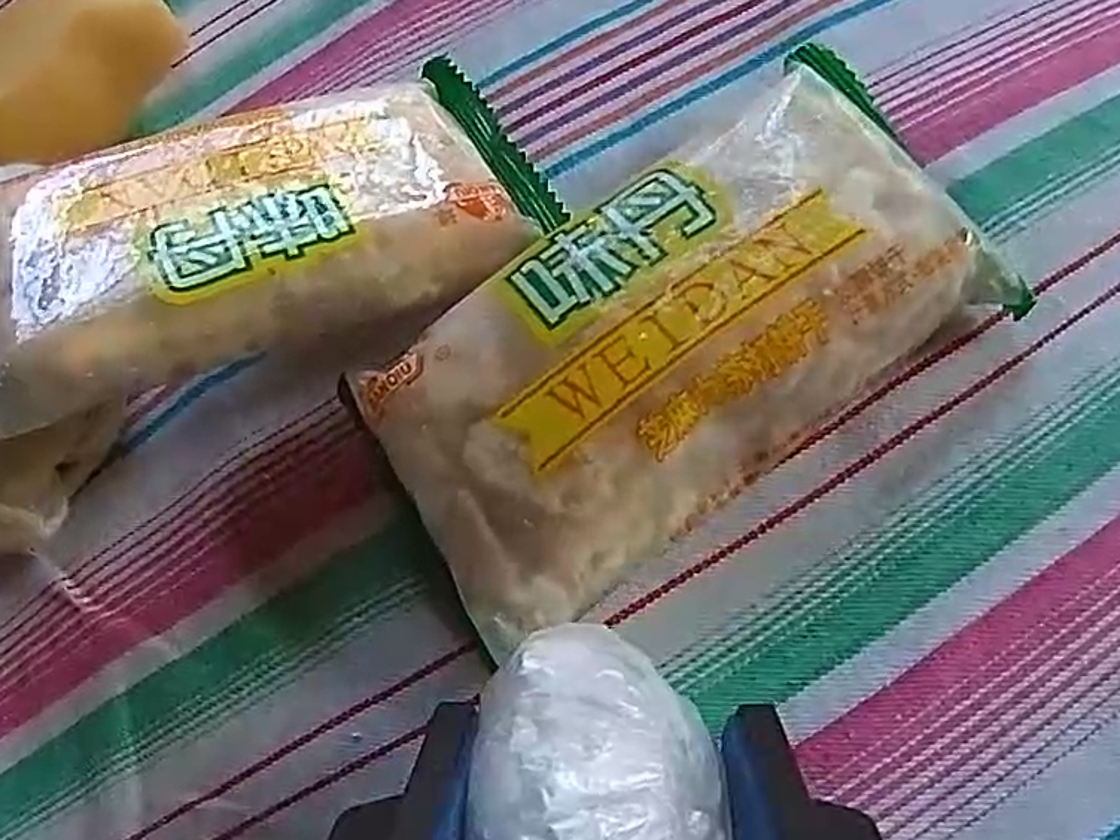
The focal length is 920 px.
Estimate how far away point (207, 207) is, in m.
0.133
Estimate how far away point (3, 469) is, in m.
0.137
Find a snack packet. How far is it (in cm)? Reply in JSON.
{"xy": [676, 337], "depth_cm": 12.5}
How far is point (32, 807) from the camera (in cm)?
14.4
